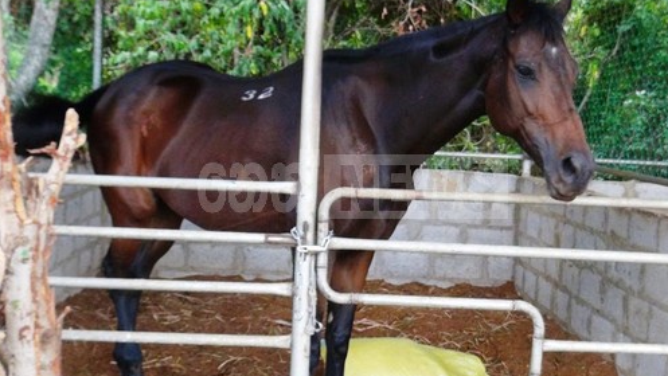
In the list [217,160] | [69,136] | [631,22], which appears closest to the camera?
[69,136]

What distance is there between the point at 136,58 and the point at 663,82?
3.88 metres

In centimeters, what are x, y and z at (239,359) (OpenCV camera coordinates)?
(-52, 95, 360)

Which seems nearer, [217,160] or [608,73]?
[217,160]

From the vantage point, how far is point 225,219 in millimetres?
3257

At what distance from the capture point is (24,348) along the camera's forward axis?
1.35 meters

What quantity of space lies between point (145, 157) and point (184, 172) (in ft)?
0.94

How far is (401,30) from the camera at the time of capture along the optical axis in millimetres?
5805

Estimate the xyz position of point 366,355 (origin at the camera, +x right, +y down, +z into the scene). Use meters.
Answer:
(0.17, 0.86, 3.30)

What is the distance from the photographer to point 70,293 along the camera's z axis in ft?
14.7

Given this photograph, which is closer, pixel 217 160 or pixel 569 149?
pixel 569 149

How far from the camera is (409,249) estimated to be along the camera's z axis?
200cm

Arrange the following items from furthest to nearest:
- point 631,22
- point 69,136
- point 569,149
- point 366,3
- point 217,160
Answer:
point 366,3
point 631,22
point 217,160
point 569,149
point 69,136

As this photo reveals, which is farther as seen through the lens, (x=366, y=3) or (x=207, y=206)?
(x=366, y=3)

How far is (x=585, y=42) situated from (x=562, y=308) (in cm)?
195

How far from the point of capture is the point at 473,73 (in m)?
2.71

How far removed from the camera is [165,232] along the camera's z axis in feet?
6.51

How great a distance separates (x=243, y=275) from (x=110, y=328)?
1.30 meters

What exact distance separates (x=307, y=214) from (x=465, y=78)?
1162 mm

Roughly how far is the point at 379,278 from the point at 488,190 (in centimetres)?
113

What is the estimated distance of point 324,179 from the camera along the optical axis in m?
2.72

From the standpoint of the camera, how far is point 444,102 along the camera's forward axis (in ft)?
9.11

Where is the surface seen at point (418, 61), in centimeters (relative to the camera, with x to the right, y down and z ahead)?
(37, -56, 284)
